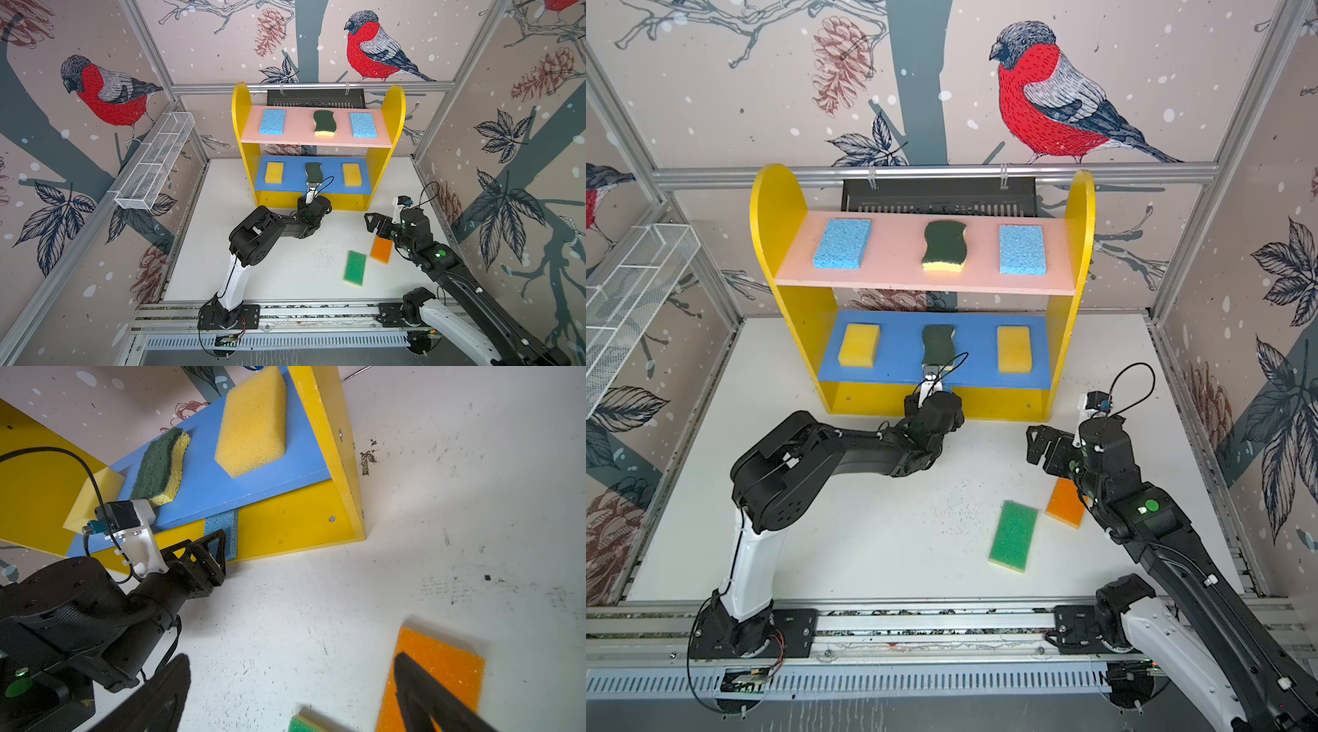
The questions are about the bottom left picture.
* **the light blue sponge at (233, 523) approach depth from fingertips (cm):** 29.7
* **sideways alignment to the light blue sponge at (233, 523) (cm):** left: 11.2
